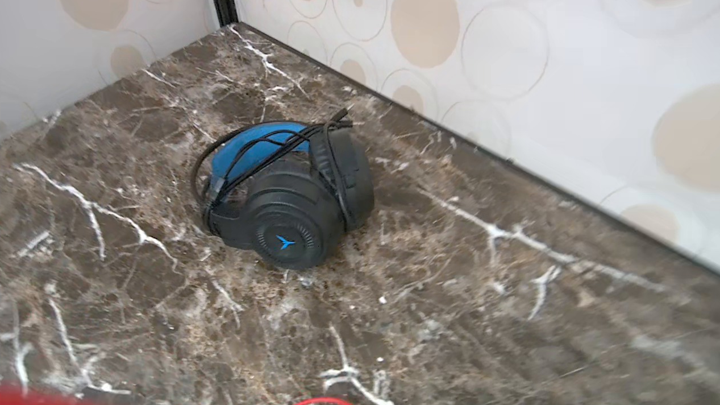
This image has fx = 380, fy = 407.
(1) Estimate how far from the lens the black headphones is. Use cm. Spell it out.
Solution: thirty-six centimetres
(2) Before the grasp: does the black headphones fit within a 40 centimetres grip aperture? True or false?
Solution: true
